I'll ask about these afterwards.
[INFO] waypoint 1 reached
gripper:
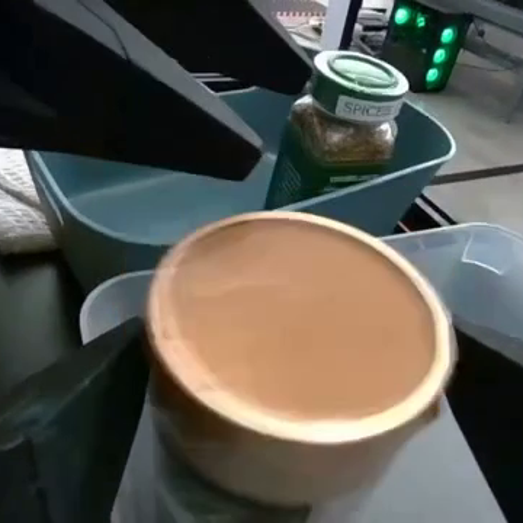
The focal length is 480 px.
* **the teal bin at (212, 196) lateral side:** left
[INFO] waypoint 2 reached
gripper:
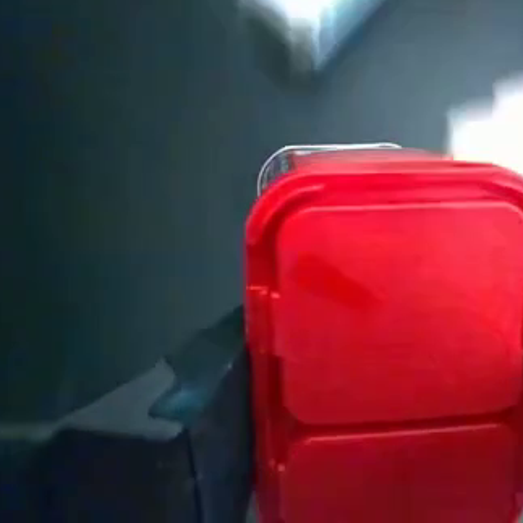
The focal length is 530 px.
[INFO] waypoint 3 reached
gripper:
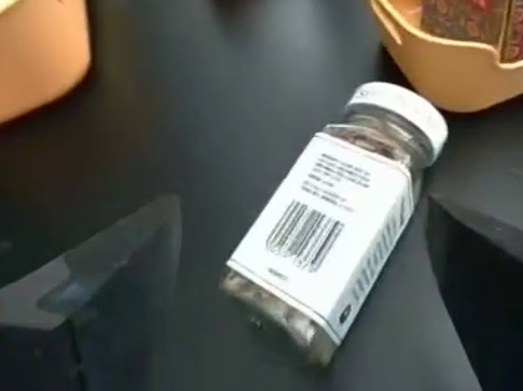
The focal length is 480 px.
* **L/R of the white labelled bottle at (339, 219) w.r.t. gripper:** right
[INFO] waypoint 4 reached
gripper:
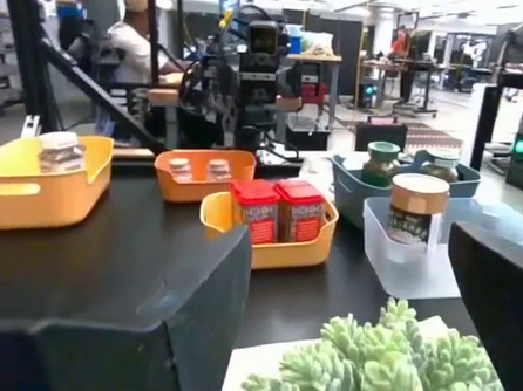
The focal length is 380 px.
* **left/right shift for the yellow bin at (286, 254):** 3.9 centimetres to the left
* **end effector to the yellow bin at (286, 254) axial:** 27.2 centimetres
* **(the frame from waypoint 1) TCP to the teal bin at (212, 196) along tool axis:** 21.2 centimetres
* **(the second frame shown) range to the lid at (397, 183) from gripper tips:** 4.2 centimetres
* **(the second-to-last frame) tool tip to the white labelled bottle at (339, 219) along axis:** 5.6 centimetres
